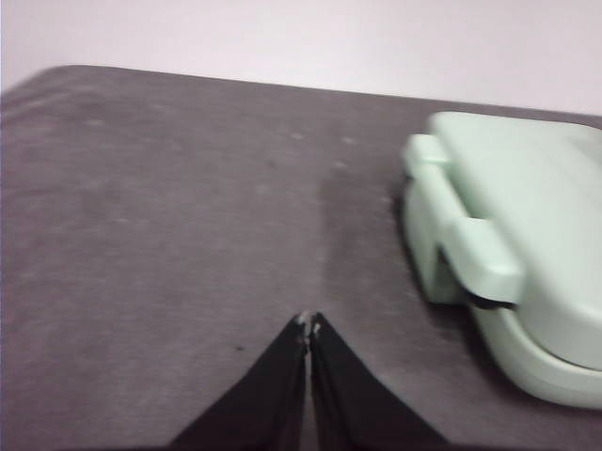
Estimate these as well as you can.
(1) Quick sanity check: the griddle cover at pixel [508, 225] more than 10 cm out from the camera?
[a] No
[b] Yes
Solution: b
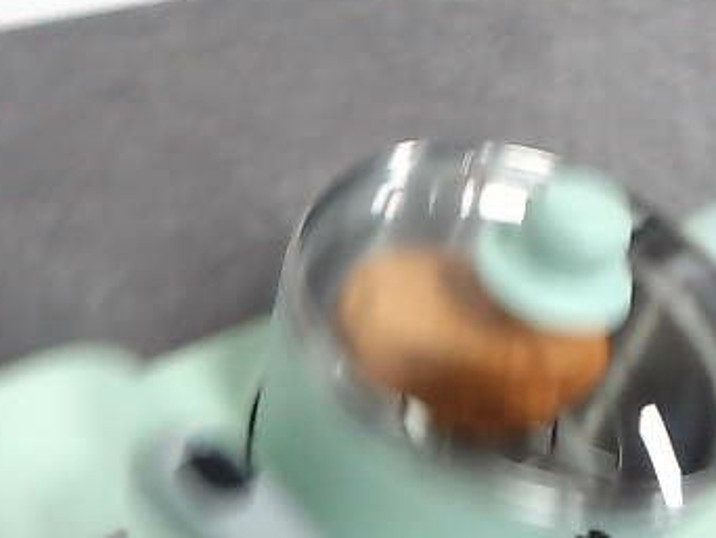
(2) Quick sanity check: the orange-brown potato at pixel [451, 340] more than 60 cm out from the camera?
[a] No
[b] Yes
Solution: a
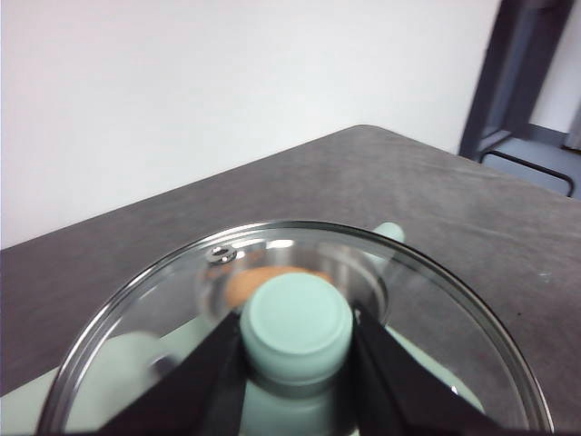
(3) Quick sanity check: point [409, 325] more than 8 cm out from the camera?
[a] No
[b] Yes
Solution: b
